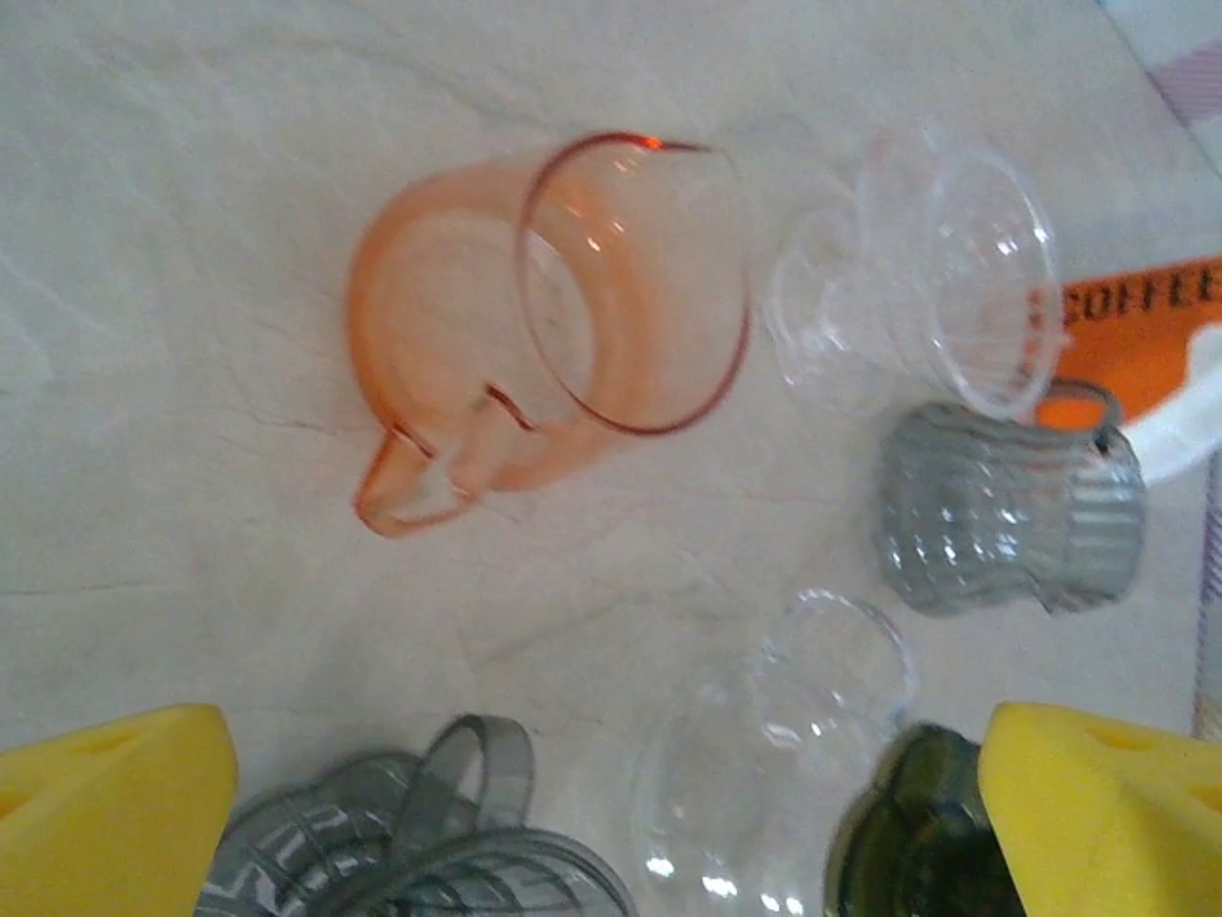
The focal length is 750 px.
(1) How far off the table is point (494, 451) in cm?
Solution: Its height is 7.2 centimetres.
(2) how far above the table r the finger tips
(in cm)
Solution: The drop is 15.3 centimetres.
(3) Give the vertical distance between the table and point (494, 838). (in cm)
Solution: It's 8.2 centimetres up.
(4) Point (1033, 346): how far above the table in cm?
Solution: Its height is 7.8 centimetres.
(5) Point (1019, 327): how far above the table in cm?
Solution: It's 7.3 centimetres up.
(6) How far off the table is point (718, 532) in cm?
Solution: It's 0.0 centimetres up.
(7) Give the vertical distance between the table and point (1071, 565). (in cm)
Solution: Its height is 9.0 centimetres.
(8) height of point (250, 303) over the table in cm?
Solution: It's 0.0 centimetres up.
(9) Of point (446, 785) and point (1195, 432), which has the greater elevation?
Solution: Point (1195, 432) is higher.
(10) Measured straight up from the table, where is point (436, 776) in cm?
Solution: It's 4.2 centimetres up.
